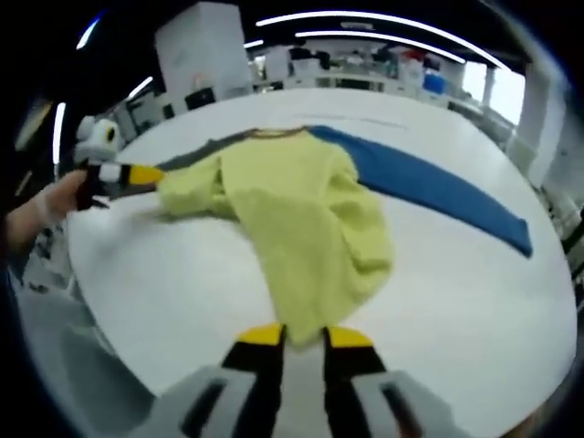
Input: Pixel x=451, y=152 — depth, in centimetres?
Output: 28.2
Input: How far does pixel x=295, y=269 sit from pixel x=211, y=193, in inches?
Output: 5.6
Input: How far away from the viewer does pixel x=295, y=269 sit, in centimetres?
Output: 15.3
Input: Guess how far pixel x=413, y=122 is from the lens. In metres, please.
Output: 0.393
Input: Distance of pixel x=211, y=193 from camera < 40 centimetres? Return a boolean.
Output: true
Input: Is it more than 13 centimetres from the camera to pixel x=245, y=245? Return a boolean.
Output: true
